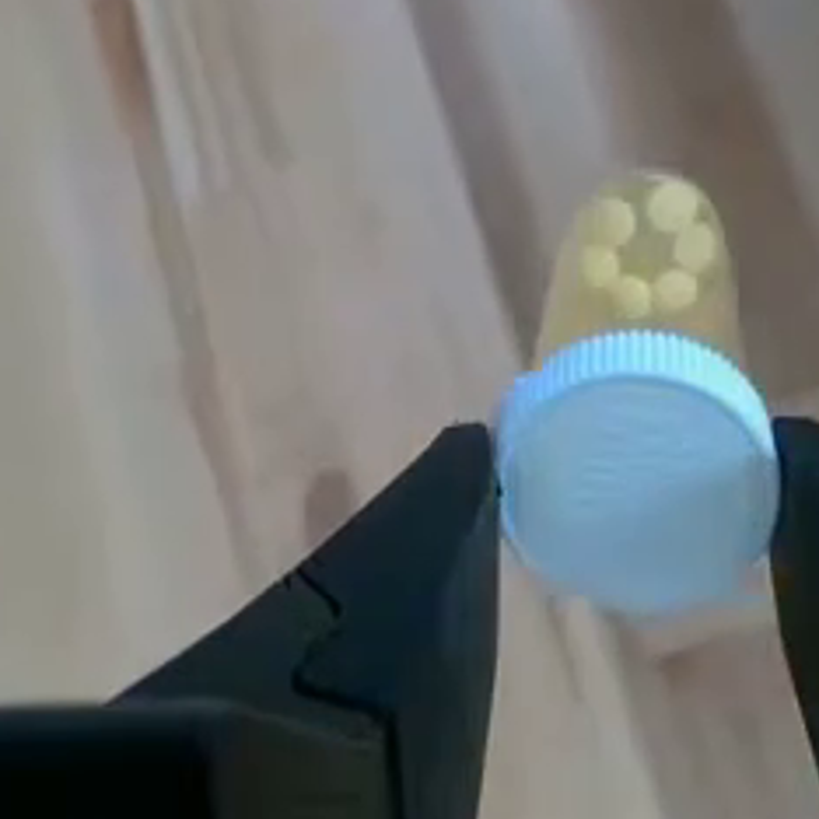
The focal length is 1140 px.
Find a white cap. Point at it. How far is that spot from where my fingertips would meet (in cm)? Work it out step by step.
Where the fingertips would meet: at (649, 469), depth ≈ 10.9 cm
White cap: at (635, 425), depth ≈ 9.7 cm
Ahead = object depth − fingertip depth = 9.7 − 10.9 = -1.2 cm
Right of the fingertips ≈ -0.2 cm
Down from the fingertips ≈ -0.6 cm
Distance = √(ahead² + right² + down²) = √((-1.2)² + (-0.2)² + (-0.6)²) = 1.4 cm
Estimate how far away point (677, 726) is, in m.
0.278
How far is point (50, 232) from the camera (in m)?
0.359
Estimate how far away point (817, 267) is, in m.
0.294
